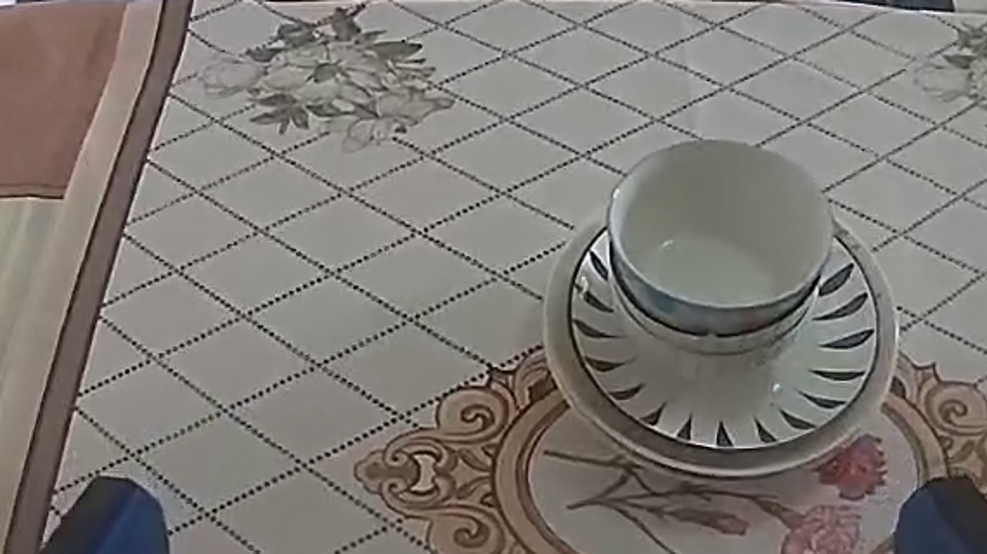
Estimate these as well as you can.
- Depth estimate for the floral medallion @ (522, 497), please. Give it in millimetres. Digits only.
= 564
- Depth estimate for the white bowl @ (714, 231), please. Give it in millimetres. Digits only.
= 551
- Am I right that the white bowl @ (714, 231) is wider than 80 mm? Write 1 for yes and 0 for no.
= 1
